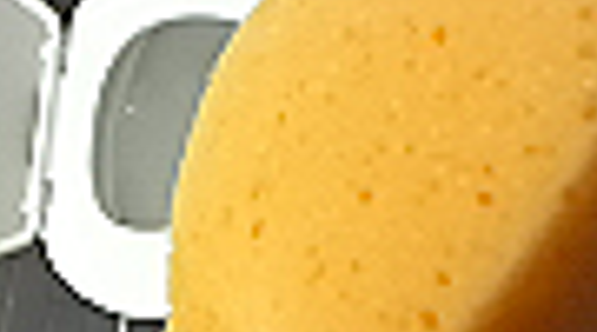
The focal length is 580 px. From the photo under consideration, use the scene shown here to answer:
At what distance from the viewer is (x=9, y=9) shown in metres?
0.67

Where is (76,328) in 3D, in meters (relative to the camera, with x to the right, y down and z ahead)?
(-0.422, 0.309, 1.058)

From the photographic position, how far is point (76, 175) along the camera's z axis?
2.089 feet

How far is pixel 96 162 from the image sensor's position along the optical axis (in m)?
0.64

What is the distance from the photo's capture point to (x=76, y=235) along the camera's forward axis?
1.998ft

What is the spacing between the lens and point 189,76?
72.1cm

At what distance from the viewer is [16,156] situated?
2.185 feet

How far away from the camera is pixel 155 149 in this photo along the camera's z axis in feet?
2.30

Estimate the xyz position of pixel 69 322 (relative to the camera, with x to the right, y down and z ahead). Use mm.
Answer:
(-429, 292, 1044)

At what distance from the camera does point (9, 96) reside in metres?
0.67

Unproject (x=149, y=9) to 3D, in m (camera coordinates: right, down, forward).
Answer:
(-0.157, -0.163, 0.611)

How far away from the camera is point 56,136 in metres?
0.68
